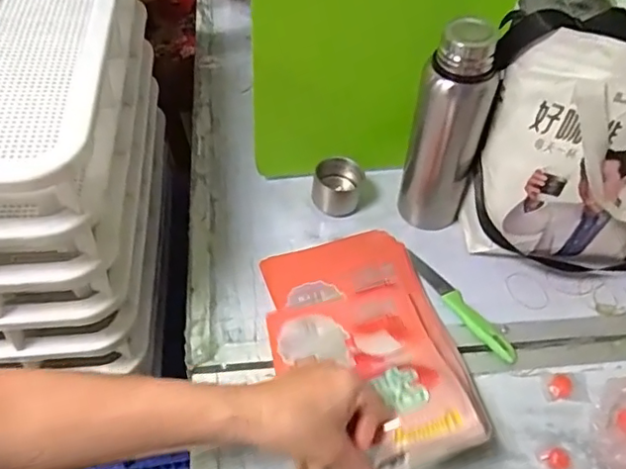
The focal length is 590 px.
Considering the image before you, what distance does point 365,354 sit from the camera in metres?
0.585

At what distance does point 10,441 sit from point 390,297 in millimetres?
386

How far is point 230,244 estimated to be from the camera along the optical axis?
713 millimetres

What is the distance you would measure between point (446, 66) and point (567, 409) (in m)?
0.362

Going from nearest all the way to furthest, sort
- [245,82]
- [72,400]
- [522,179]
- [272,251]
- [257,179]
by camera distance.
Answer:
[72,400] < [522,179] < [272,251] < [257,179] < [245,82]

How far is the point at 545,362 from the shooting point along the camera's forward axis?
62.8 centimetres

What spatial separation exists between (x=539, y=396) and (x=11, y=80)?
60.2 centimetres

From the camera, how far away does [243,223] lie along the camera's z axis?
2.416 feet

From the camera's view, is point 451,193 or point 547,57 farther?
point 451,193

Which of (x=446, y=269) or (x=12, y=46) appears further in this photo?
(x=446, y=269)

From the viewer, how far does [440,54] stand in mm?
576

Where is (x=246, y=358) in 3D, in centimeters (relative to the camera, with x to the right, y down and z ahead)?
(-6.9, 12.9, 60.9)

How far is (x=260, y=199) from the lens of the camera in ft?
2.511

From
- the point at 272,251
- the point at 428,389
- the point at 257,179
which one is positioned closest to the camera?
the point at 428,389

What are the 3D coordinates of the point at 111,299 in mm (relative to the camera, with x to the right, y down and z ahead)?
(-193, 62, 563)

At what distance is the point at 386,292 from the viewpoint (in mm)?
645

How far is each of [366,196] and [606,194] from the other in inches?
11.00

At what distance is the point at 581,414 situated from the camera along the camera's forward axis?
0.581 metres

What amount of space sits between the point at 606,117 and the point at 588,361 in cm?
25.8

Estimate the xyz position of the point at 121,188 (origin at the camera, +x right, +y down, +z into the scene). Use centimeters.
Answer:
(-19.6, -4.7, 60.0)

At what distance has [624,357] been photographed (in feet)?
2.085

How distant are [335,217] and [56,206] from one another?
357 mm

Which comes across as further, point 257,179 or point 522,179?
point 257,179
